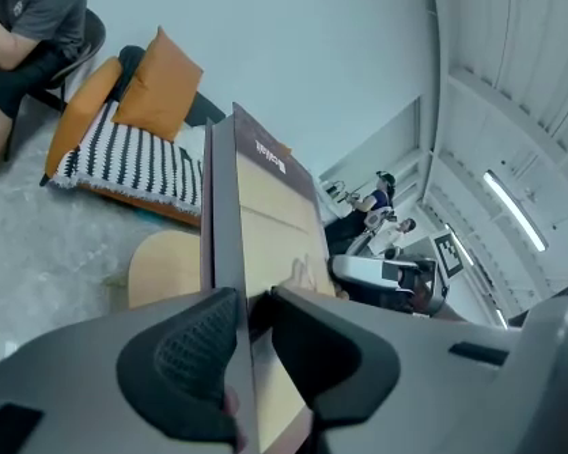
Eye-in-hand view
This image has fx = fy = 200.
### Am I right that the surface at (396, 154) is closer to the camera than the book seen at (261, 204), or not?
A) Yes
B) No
B

